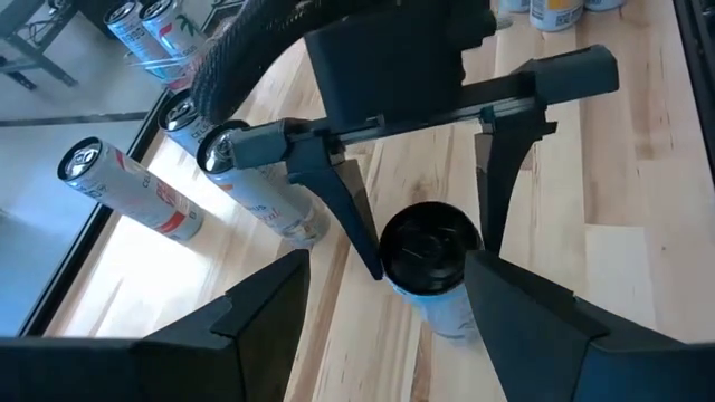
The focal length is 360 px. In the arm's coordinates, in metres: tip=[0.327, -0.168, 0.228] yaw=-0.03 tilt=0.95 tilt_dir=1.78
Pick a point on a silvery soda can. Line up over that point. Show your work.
Silvery soda can: pixel (430, 235)
Where the gripper would land: (463, 370)
Error right in the image ≈ 0.004 m
Error up in the image ≈ 0.048 m
Image right, in the arm's axes = (cos(yaw), sin(yaw)) = (cos(-0.03), sin(-0.03)) = (1.000, -0.030)
Image up, in the arm's axes = (-sin(yaw), cos(yaw)) = (0.030, 1.000)
Move = error right · image right + error up · image up = 0.004 · (1.000, -0.030) + 0.048 · (0.030, 1.000) = (0.005, 0.048) m
Goal = tip + move = (0.327, -0.168) + (0.005, 0.048) = (0.332, -0.120) m
Distance to move = √(0.005² + 0.048²) = 0.048 m
Already lined up (within 0.02 m)? 0.048 ≥ 0.02, so no
